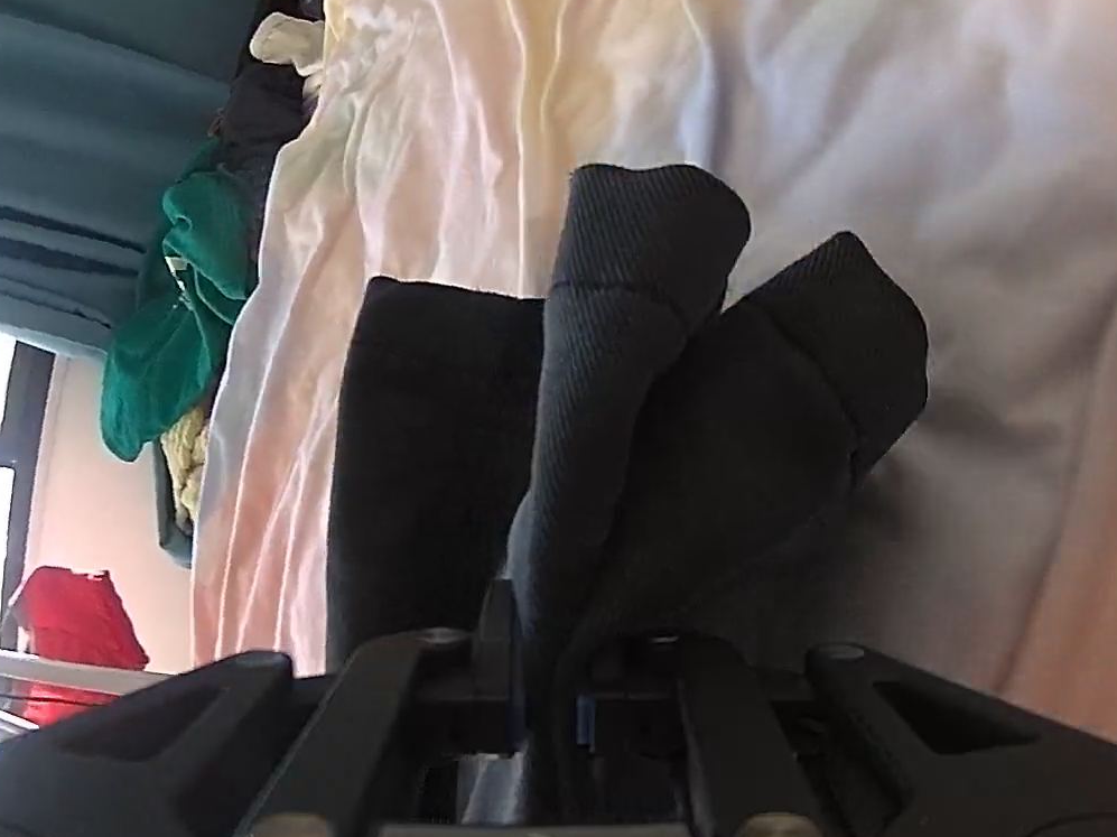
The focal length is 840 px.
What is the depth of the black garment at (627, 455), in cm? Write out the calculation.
True span ≈ 6.3 cm
Endpoints: (610, 640), (654, 169)
Apparent span = √((654 - 610)² + (640 - 169)²) = 473 px
Distance = focal length · true span / apparent span = 840 · 6.3 / 473 = 11.2 cm
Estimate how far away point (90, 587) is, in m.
1.308
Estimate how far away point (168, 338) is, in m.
1.439
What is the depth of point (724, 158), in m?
0.259
